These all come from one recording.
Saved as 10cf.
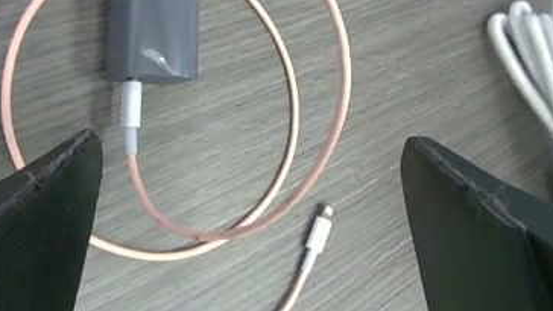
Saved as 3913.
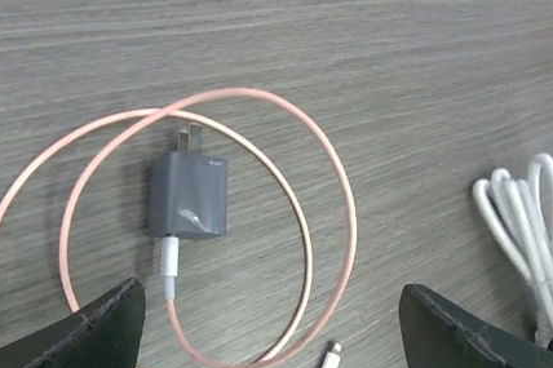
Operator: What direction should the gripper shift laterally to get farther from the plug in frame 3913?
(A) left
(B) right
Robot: B
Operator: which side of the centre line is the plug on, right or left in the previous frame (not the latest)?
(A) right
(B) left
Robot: B
